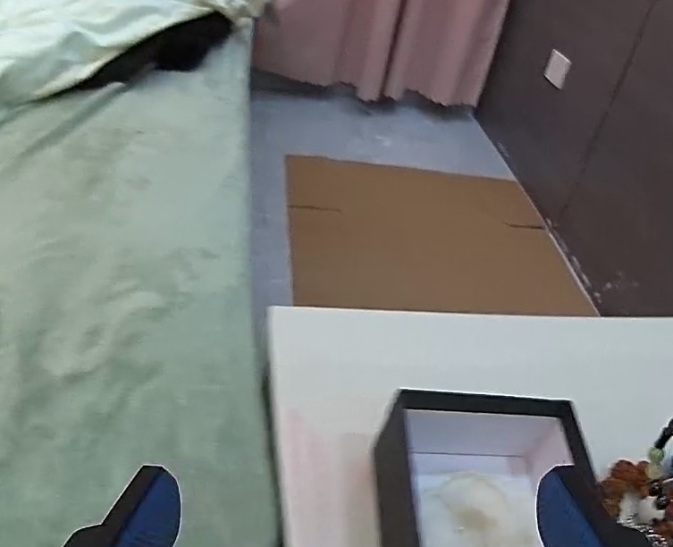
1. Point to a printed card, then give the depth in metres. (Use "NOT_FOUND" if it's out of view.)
NOT_FOUND
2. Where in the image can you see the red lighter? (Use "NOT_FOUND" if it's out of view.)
NOT_FOUND
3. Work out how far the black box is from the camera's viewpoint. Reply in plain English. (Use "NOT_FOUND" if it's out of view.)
Depth: 0.267 m.
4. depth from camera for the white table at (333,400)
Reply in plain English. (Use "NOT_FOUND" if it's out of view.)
I'd say 0.335 m.
